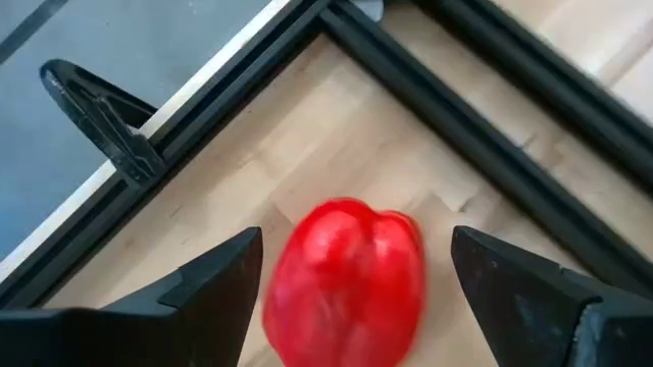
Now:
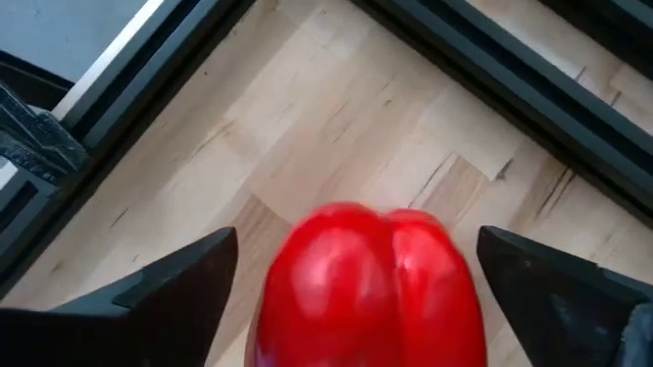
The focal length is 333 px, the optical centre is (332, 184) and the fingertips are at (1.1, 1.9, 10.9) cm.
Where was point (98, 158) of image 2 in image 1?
[168, 168]
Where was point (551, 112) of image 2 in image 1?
[498, 168]
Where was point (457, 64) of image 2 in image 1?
[435, 123]
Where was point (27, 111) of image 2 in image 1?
[127, 131]
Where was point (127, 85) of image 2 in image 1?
[197, 116]
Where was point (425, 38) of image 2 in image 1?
[413, 102]
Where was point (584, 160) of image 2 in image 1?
[525, 206]
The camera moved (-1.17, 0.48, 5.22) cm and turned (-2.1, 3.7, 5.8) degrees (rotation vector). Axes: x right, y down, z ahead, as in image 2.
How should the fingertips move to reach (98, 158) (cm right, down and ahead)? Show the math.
Same point in image 1: (168, 168)
Lens distortion: small
With the camera's turn undone = (168, 168) rotated by (2.1, -3.7, -5.8) degrees = (139, 173)
Parallax in x = 139 − 98 = 41 px
Pixels from centre = 139 − 332 = -193 px
Depth = (focal length × move right − pixels from centre × move ahead) / parallax = (333 × (-1.17) − (-193) × 5.22) / 41 = (-389.61 − (-1007.46)) / 41 = 617.85 / 41 = 15.1 cm
Right of the camera ≈ -10.8 cm
Down from the camera ≈ -1.2 cm
Offset = (right, down, depth) − fingertips = (-10.8, -1.2, 15.1) − (1.1, 1.9, 10.9) = (-11.9, -3.1, 4.2) cm
Between the fingers? no
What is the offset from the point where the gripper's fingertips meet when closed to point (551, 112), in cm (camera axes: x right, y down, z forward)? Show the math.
Same point in image 1: (498, 168)
Lens distortion: small
With the camera's turn undone = (498, 168) rotated by (2.1, -3.7, -5.8) degrees = (469, 141)
Parallax in x = 469 − 551 = -82 px
Pixels from centre = 469 − 332 = 137 px
Depth = (focal length × move right − pixels from centre × move ahead) / parallax = (333 × (-1.17) − 137 × 5.22) / (-82) = (-389.61 − 715.14) / (-82) = -1104.75 / (-82) = 13.5 cm
Right of the camera = (x − centre x) × depth / focal length = (551 − 332) × 13.5 / 333 = 8.9 cm
Down from the camera = (y − centre y) × depth / focal length = (112 − 184) × 13.5 / 333 = -2.9 cm
Offset = (right, down, depth) − fingertips = (8.9, -2.9, 13.5) − (1.1, 1.9, 10.9) = (7.8, -4.8, 2.6) cm
Between the fingers? no
